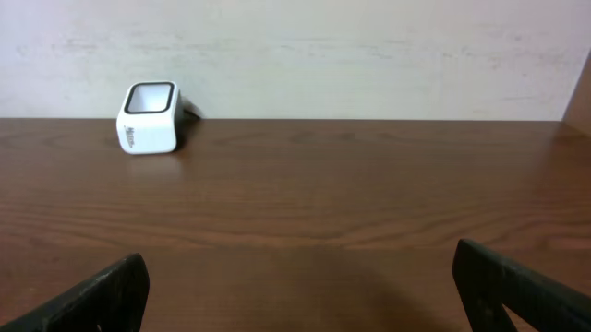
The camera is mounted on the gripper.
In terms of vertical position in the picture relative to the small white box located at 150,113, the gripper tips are further down.
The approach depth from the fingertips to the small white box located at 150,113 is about 377 mm.
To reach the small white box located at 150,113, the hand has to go left.
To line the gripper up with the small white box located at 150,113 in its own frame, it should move 221 mm left and 48 mm down.
